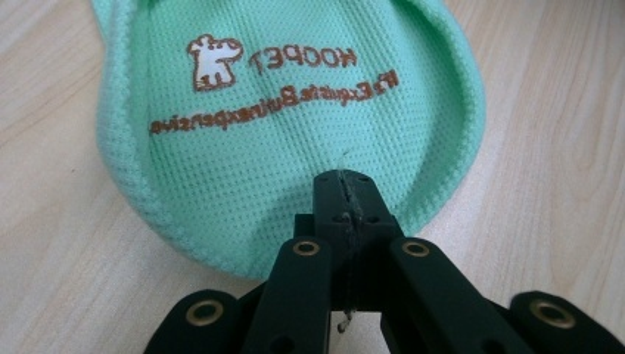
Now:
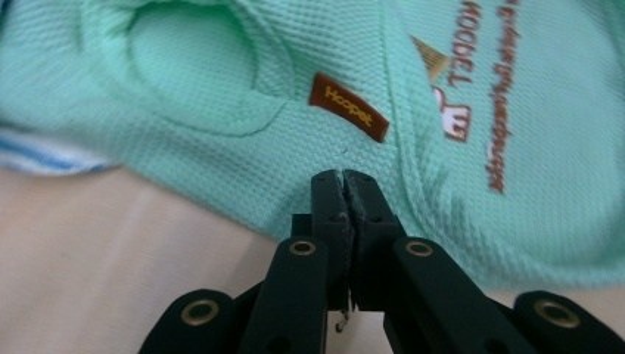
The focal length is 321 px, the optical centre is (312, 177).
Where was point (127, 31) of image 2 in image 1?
out of view
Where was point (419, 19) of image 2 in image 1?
out of view
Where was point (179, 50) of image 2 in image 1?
out of view
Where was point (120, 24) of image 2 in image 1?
out of view
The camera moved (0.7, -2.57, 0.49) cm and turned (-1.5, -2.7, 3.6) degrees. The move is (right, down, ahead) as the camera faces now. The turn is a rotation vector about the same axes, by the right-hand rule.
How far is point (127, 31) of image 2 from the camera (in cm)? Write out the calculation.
Same point in image 1: out of view, so can't triangulate
Estimated depth: about 10.8 cm
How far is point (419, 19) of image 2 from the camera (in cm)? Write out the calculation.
Same point in image 1: out of view, so can't triangulate
Estimated depth: about 13.1 cm
